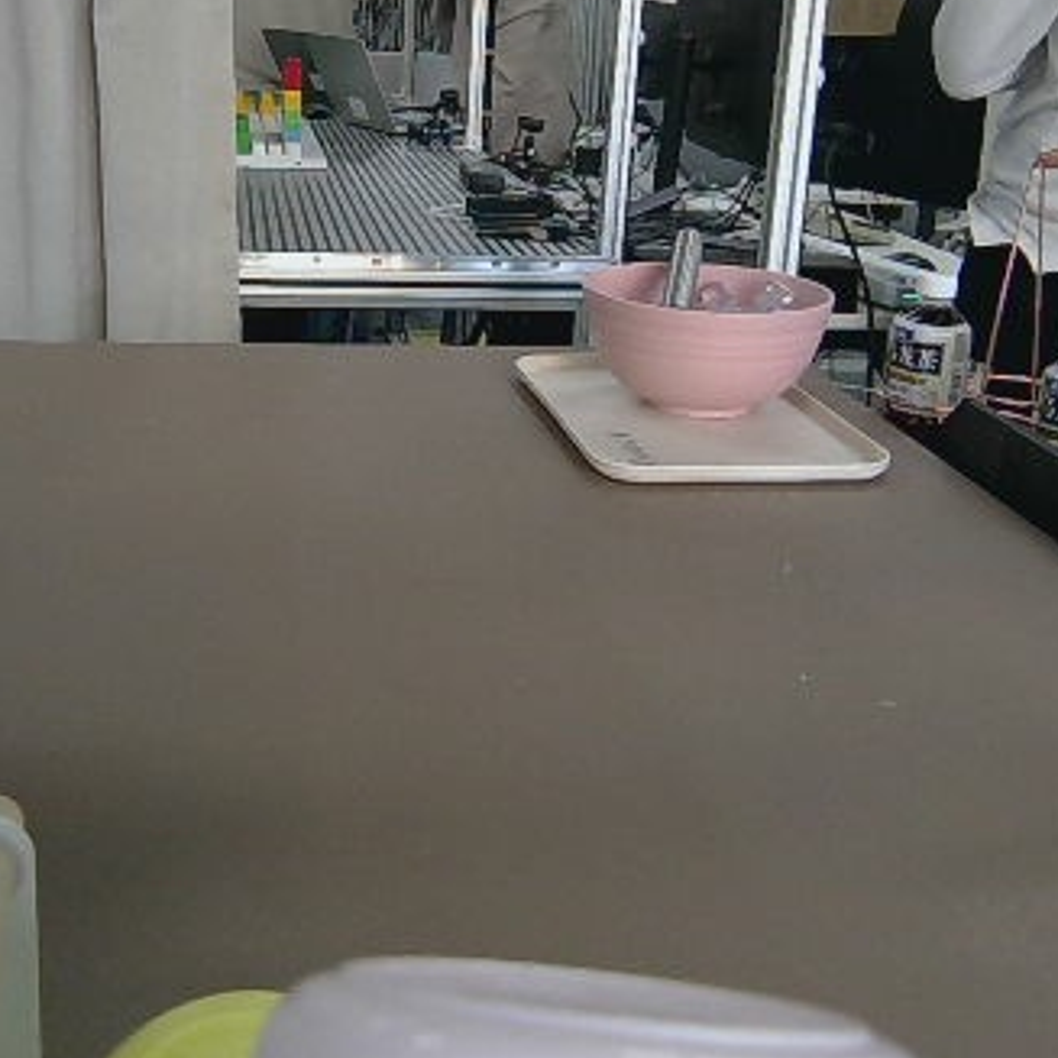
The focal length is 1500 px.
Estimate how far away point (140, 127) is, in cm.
188.7
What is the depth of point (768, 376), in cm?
116.4
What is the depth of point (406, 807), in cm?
62.2
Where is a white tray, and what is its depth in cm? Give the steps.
Pixel: (787, 441)
Edges: (544, 405), (885, 465)
Apparent span = √((885 − 544)² + (465 − 405)²) = 346 px
True span ≈ 25.9 cm
Depth = focal length × true span / apparent span = 1500 × 25.9 / 346 = 112.3 cm
